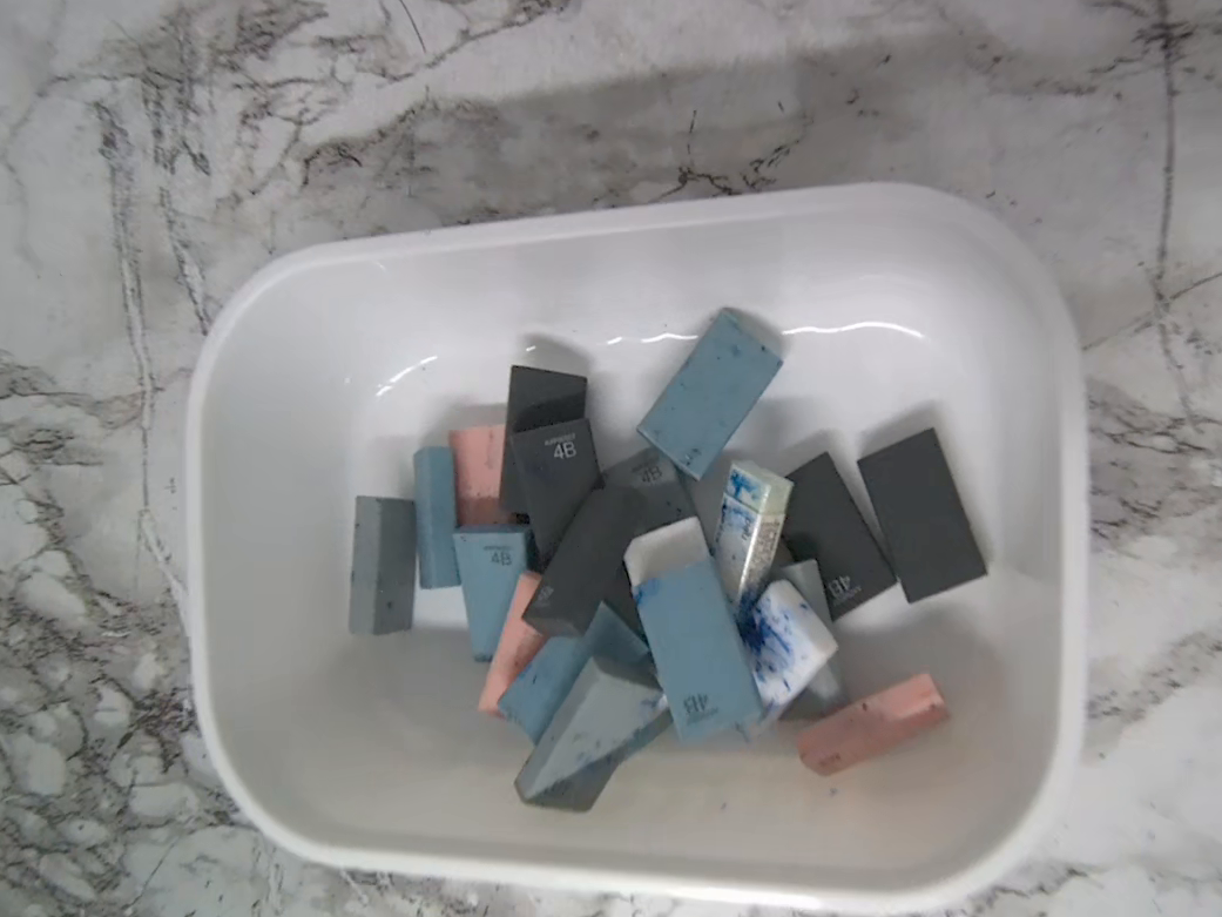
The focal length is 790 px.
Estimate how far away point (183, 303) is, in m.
0.317
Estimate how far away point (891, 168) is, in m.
0.255
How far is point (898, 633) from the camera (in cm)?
25.3
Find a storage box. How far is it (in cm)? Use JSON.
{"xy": [591, 867], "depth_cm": 21.2}
